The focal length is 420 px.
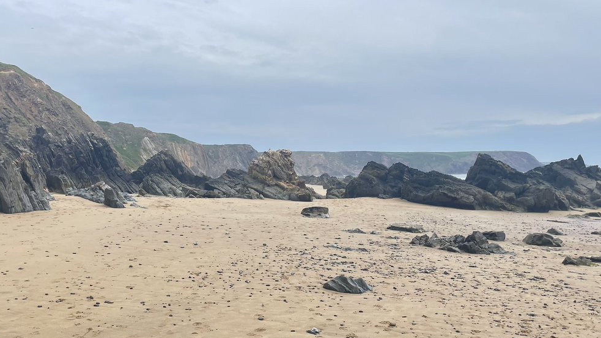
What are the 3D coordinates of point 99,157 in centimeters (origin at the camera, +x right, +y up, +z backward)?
(-3239, 174, -6734)

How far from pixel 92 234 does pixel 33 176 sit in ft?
40.2

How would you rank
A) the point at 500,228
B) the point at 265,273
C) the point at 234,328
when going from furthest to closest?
the point at 500,228 > the point at 265,273 > the point at 234,328

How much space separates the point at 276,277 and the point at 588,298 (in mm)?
8561

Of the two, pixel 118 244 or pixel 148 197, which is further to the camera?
pixel 148 197

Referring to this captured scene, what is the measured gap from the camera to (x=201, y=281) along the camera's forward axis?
37.0ft

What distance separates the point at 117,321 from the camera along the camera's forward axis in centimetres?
804

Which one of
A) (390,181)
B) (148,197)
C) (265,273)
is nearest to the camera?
(265,273)

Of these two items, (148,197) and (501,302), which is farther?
(148,197)

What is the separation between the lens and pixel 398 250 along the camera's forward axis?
1791 centimetres

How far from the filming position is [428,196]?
4541 centimetres

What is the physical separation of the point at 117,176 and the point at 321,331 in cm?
6019

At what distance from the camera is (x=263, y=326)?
321 inches

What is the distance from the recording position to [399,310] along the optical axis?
963 centimetres

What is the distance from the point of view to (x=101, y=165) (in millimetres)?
65473

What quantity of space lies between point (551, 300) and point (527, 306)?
116 centimetres

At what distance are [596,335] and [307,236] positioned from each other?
42.1 ft

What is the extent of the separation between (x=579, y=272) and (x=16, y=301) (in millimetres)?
17182

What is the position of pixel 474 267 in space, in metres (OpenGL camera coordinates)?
(6.27, -3.55, -15.22)

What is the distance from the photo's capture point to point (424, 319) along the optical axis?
9.10 metres

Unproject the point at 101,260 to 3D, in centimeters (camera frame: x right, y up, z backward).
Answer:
(-611, -281, -1283)

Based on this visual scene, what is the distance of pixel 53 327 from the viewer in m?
7.56

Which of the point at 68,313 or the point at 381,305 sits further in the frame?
the point at 381,305
